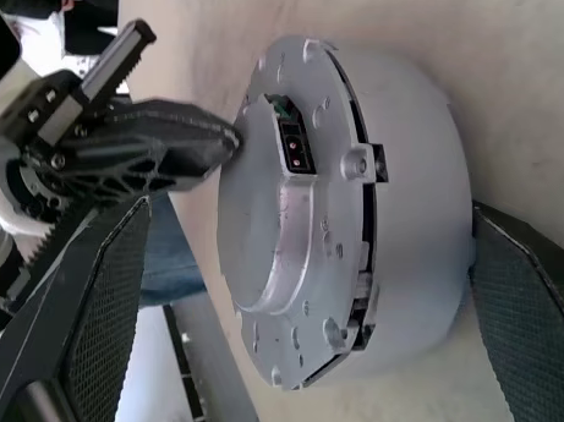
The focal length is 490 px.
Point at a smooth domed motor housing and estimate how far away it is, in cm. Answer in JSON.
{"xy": [416, 206], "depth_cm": 8.8}
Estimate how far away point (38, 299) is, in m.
0.069
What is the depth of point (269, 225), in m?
0.107
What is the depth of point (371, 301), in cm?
8.6
